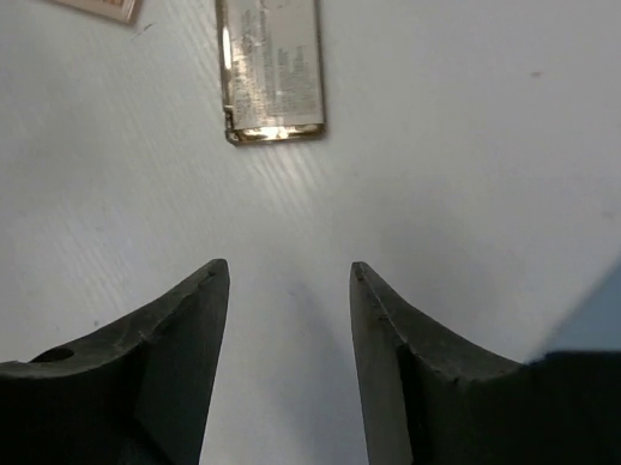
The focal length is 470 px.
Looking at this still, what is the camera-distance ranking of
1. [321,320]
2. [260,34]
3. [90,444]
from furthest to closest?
[321,320] → [260,34] → [90,444]

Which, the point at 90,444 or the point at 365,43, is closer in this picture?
the point at 90,444

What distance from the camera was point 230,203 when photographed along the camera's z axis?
252mm

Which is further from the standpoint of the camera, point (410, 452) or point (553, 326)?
point (553, 326)

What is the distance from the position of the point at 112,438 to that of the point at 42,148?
235 mm

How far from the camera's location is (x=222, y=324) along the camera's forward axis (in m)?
0.146

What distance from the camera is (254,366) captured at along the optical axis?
25.9cm

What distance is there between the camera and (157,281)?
25.7 centimetres

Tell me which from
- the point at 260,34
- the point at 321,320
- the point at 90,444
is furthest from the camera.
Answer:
the point at 321,320

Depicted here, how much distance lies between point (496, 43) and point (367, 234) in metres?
0.120

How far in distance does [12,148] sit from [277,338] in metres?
0.180

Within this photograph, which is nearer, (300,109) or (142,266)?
(300,109)

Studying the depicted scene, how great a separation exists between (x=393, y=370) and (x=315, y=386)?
7.51 inches

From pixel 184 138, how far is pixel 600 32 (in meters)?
0.224

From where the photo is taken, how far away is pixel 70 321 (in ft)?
0.855

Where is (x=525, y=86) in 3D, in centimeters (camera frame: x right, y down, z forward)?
(11.2, -7.6, 24.1)

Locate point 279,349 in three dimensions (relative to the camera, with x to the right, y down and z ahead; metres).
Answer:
(-0.017, 0.063, 0.257)

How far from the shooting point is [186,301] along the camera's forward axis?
107mm

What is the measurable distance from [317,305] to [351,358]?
3.5 centimetres

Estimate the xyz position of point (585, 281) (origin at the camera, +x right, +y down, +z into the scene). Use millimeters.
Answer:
(145, 25, 249)

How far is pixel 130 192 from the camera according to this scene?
25.3cm

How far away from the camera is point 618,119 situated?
9.49 inches

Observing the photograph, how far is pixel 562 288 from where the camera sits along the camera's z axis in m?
0.249
